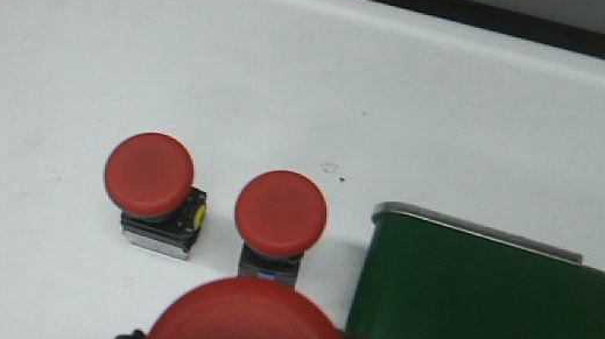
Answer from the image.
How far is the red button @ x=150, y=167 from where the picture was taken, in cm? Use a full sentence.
From where the picture was taken, the red button @ x=150, y=167 is about 24.2 cm away.
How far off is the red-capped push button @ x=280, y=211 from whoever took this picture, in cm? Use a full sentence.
Seen from the camera, the red-capped push button @ x=280, y=211 lies at a depth of 23.4 cm.
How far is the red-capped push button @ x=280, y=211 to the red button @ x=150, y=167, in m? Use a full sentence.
The red-capped push button @ x=280, y=211 and the red button @ x=150, y=167 are 0.058 m apart.
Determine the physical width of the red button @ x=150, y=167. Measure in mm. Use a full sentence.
The span of the red button @ x=150, y=167 from edge to edge is 37 mm.
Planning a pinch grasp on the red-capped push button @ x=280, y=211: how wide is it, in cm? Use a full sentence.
The span of the red-capped push button @ x=280, y=211 from edge to edge is 3.7 cm.
